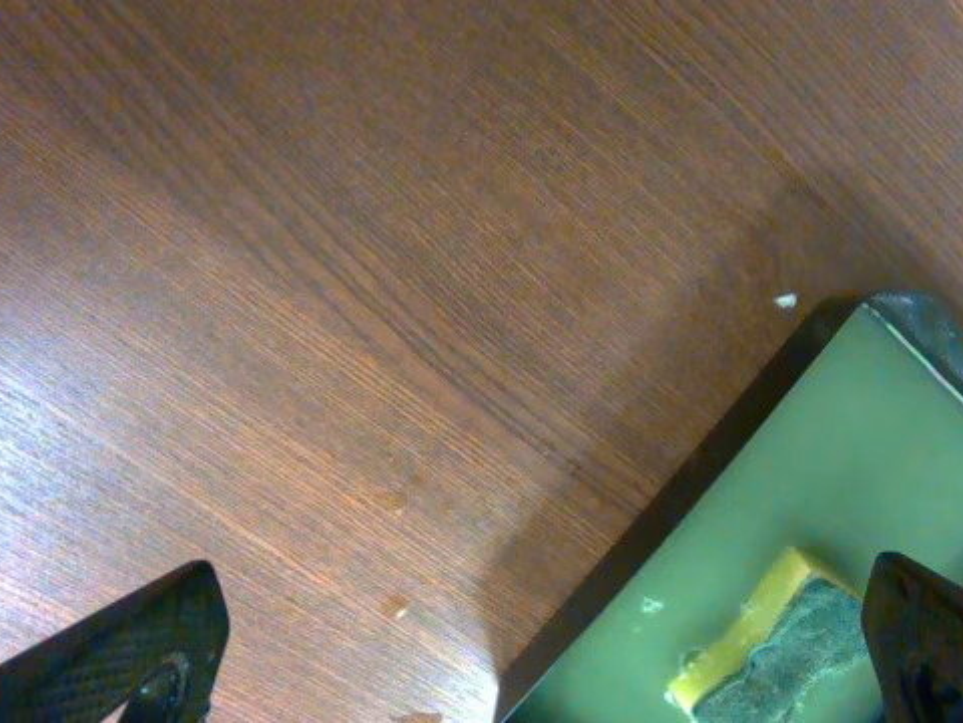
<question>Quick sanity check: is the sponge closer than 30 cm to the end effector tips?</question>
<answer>yes</answer>
